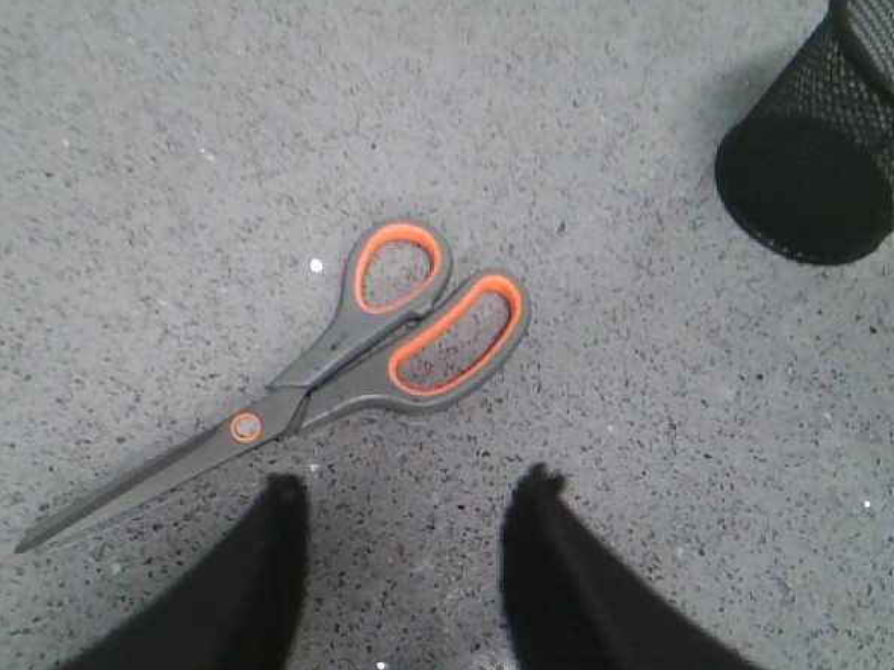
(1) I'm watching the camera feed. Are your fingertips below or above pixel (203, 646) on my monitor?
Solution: above
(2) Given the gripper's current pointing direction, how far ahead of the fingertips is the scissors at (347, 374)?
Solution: 15.4 centimetres
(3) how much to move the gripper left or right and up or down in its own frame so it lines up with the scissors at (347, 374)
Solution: left 2.1 centimetres and down 4.5 centimetres
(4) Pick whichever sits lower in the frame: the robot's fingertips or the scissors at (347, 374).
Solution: the robot's fingertips
